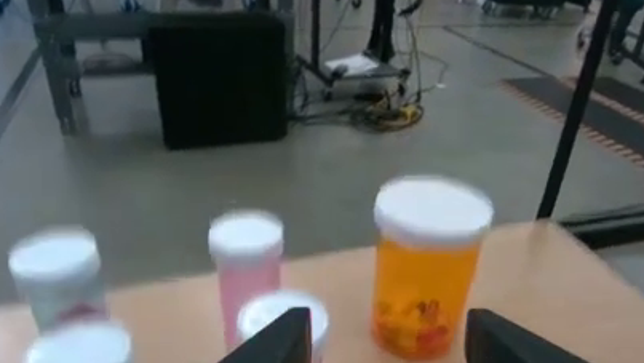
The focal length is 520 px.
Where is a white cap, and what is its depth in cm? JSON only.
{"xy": [432, 211], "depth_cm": 19.5}
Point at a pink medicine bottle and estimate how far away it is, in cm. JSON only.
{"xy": [245, 235], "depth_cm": 18.5}
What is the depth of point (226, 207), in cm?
204.4
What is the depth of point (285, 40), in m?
2.360
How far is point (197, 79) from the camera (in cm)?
232.6
